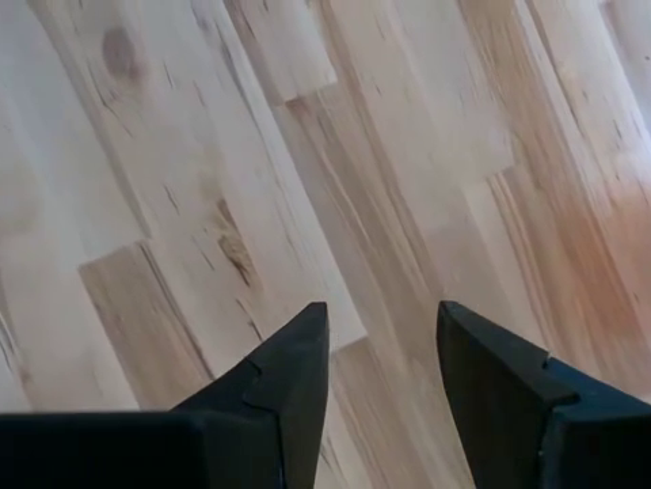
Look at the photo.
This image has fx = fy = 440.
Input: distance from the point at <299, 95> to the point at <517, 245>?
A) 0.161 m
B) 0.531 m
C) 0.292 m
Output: A
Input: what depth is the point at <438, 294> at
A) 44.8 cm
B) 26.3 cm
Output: B
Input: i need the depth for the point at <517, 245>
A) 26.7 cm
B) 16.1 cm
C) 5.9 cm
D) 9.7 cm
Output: A
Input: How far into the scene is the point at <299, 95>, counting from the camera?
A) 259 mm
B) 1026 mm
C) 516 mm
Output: A
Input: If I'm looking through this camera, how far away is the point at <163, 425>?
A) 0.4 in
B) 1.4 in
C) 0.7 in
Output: B
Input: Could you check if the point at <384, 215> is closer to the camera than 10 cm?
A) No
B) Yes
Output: A
